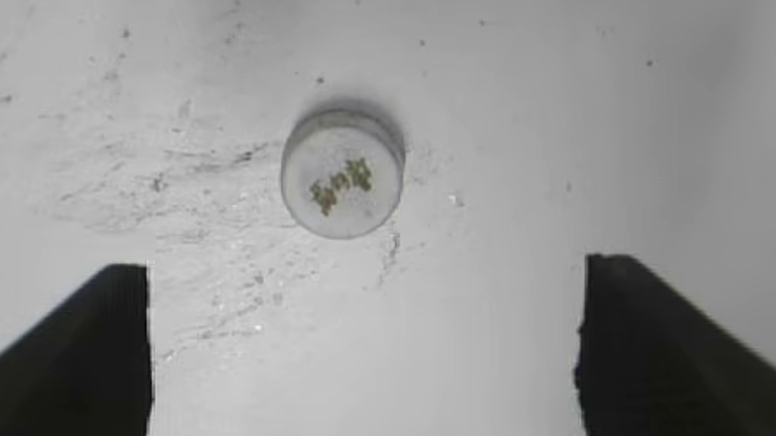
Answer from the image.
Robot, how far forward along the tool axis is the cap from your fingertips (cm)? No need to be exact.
8
